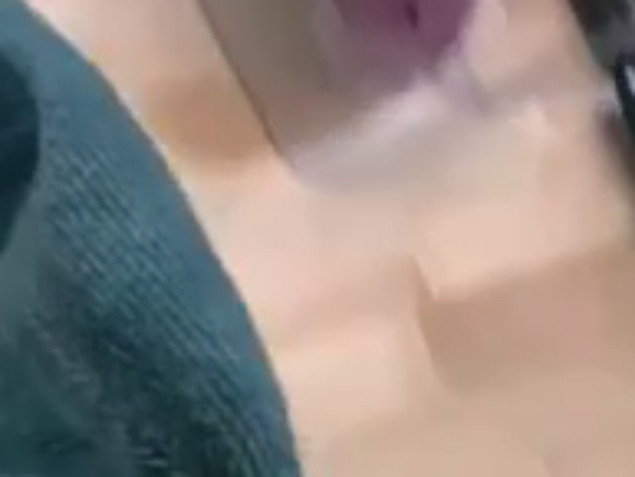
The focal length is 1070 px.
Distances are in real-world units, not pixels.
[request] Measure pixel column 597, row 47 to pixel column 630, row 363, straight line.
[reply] roughly 7.9 inches
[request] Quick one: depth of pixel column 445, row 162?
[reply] roughly 24.5 inches
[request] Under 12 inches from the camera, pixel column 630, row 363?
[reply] no
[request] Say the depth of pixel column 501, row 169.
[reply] roughly 25.4 inches
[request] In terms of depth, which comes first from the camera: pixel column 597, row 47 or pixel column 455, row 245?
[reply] pixel column 455, row 245
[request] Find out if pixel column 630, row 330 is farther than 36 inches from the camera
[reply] no
